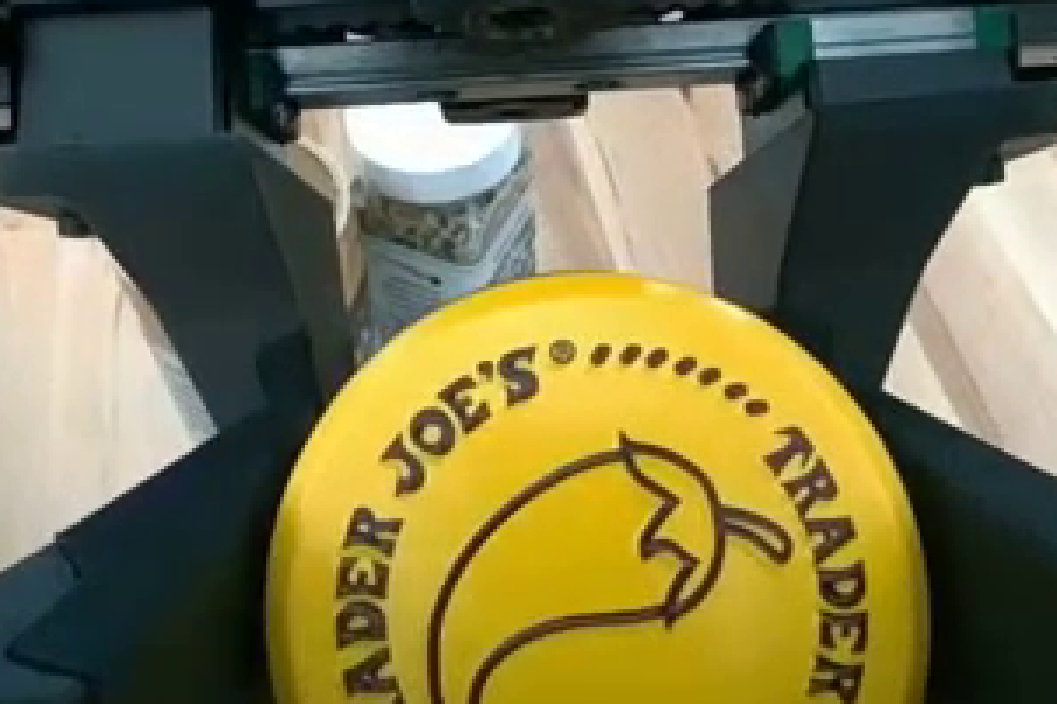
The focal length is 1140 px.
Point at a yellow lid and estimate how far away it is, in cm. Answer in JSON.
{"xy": [600, 555], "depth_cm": 7.9}
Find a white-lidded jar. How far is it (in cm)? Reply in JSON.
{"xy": [446, 176], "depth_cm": 28.3}
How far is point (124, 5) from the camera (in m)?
0.118
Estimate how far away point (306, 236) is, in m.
0.132
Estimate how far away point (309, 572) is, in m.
0.080
